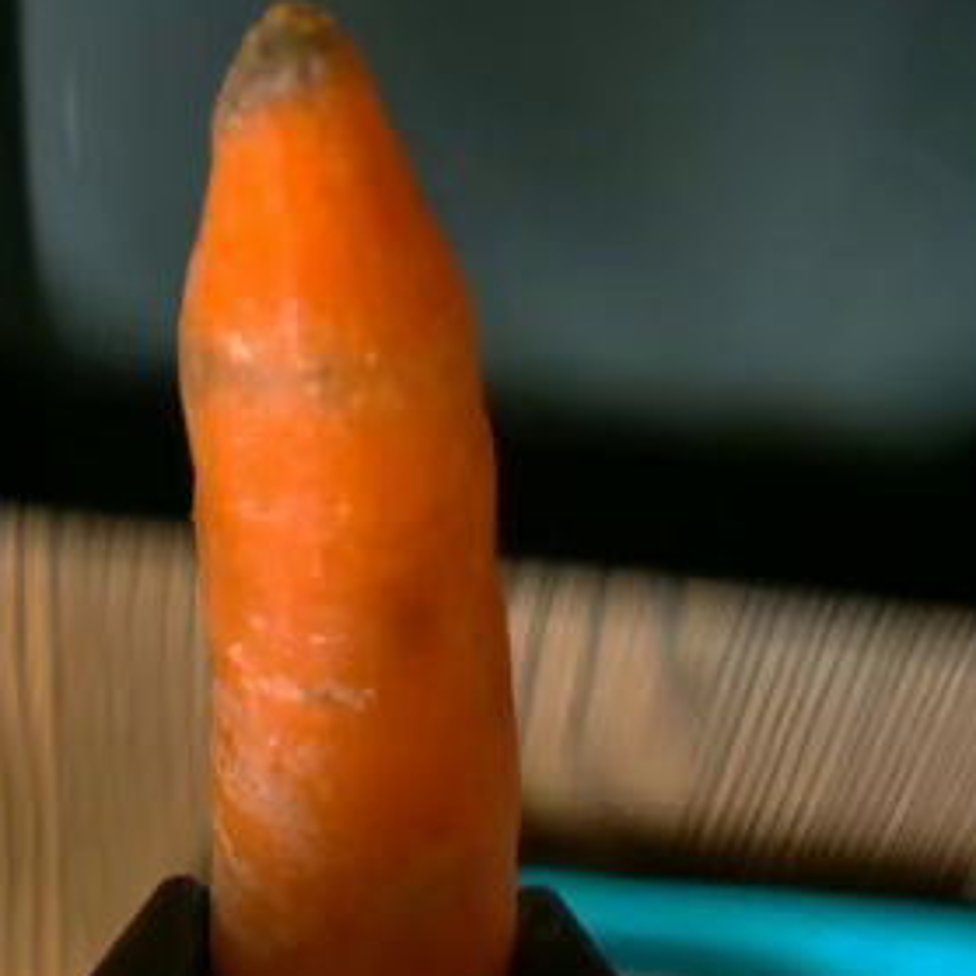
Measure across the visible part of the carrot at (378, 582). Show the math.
Actual size ~ 1.9 cm
Endpoints: (204, 591), (494, 577)
Size in pixels = sqrt((494 - 204)**2 + (591 - 577)**2) = 290 px
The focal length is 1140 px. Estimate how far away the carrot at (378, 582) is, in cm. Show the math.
Distance = focal length * actual size / size in pixels = 1140 * 1.9 / 290 = 7.5 cm
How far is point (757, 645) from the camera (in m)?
0.199
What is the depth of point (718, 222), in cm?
16.4
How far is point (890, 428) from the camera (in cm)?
17.7
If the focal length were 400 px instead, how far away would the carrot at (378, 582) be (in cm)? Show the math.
Distance = focal length * actual size / size in pixels = 400 * 1.9 / 290 = 2.6 cm
